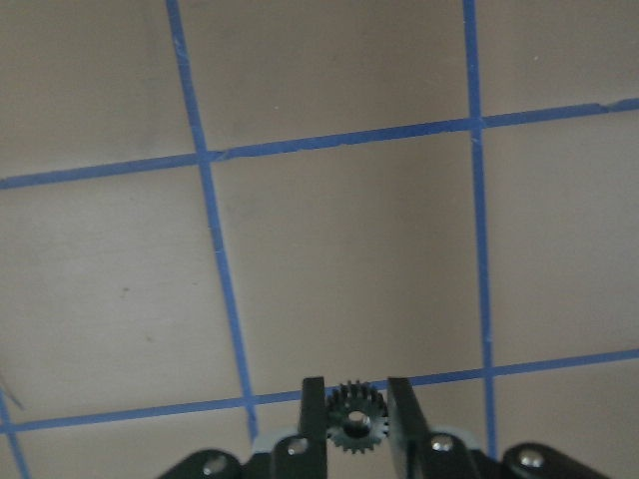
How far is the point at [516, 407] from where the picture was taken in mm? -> 467
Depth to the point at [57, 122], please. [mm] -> 392
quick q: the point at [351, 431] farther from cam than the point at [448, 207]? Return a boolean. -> False
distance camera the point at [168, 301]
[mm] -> 433
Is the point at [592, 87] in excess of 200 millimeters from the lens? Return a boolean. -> True
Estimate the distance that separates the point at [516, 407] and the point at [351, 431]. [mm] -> 374
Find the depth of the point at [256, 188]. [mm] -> 408
